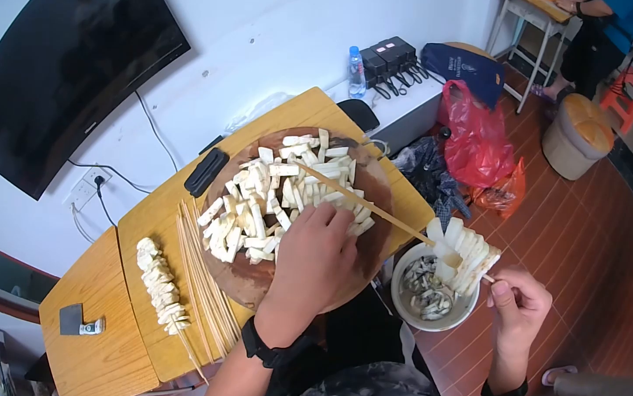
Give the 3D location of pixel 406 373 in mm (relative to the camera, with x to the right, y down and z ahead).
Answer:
(177, 361, 442)

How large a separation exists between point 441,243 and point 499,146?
117.5 centimetres

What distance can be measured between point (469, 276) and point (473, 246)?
37 millimetres

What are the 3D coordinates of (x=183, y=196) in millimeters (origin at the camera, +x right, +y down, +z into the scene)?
(-281, -2, 518)

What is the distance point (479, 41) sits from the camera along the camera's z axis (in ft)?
3.839

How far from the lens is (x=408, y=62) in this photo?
976 millimetres

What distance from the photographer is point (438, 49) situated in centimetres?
106.4

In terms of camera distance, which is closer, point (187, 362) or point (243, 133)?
point (187, 362)

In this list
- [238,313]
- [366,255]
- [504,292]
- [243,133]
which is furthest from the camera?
[243,133]

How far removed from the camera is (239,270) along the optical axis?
15.19 inches

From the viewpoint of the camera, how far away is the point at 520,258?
3.306ft

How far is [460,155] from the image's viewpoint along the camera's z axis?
38.38 inches

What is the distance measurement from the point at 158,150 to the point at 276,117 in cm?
51.0

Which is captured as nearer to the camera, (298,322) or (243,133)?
(298,322)

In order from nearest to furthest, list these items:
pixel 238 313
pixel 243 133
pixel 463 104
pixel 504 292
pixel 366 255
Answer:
pixel 504 292 < pixel 366 255 < pixel 238 313 < pixel 243 133 < pixel 463 104

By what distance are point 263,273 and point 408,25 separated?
49.29 inches

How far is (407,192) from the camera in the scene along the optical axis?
42.9 cm

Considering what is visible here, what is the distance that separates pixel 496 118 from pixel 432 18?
0.635 metres

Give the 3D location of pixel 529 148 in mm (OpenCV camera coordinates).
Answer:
(1277, -295, 1230)

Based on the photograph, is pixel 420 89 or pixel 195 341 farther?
pixel 420 89

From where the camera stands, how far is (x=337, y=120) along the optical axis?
0.519 m

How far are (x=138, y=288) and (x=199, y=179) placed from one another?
27.4 cm

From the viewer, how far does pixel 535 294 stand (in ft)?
0.661
